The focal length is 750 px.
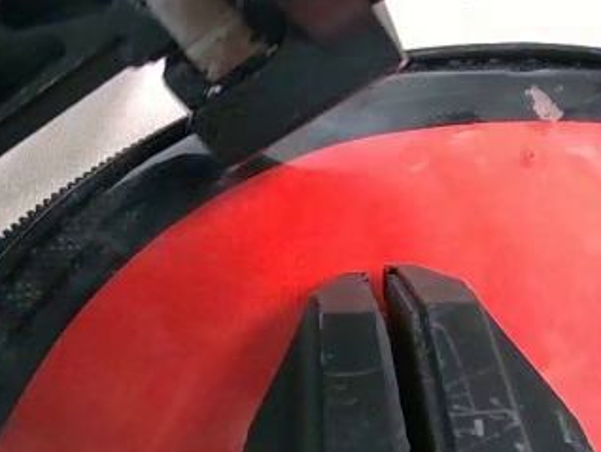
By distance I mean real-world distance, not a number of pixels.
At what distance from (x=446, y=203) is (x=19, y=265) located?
6.3 centimetres

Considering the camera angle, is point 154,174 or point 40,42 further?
point 154,174

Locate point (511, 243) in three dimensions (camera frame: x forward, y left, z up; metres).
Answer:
(0.109, -0.031, -0.003)

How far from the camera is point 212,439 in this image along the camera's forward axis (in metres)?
0.097

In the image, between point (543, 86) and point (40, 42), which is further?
point (543, 86)

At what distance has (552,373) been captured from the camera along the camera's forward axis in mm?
98

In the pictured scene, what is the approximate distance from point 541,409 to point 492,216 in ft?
0.157

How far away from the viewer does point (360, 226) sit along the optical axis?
111 millimetres

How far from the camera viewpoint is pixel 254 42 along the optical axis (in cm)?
8.8

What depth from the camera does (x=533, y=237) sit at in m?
0.110

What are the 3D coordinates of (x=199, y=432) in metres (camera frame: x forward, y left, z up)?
(0.097, 0.013, -0.027)

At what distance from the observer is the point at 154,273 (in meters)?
0.106

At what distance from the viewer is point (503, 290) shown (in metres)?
0.105

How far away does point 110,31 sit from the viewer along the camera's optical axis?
8.3cm

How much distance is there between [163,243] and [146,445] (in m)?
0.028

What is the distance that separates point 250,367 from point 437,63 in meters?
0.063

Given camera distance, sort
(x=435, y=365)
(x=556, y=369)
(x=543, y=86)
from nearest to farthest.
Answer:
(x=435, y=365) < (x=556, y=369) < (x=543, y=86)

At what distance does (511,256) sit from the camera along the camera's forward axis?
0.354ft

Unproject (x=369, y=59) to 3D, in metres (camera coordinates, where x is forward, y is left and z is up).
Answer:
(0.087, -0.008, 0.019)

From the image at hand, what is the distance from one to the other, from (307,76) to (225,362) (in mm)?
40

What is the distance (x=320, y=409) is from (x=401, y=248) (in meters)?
0.045

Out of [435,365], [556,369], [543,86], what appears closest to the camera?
[435,365]
